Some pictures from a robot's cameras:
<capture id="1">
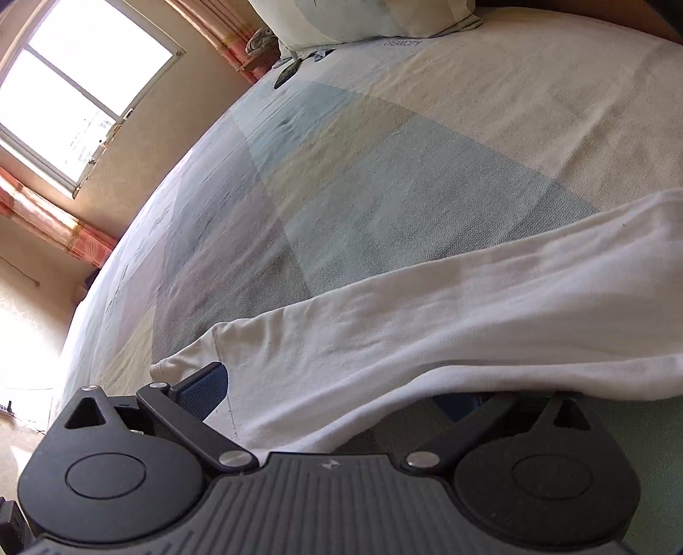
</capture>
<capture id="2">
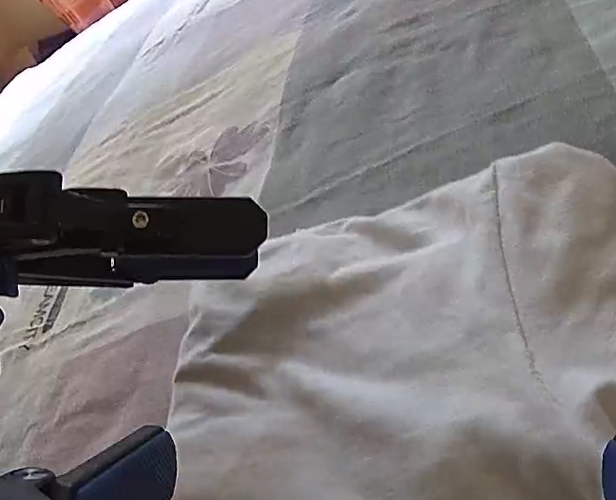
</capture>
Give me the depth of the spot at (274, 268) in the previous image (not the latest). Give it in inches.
10.9

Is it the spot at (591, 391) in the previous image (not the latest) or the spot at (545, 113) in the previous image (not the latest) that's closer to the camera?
spot at (591, 391) in the previous image (not the latest)

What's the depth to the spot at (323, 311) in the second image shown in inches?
11.5

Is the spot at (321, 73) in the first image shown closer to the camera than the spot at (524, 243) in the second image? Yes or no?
No

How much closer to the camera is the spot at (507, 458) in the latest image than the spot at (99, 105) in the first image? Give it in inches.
53.8

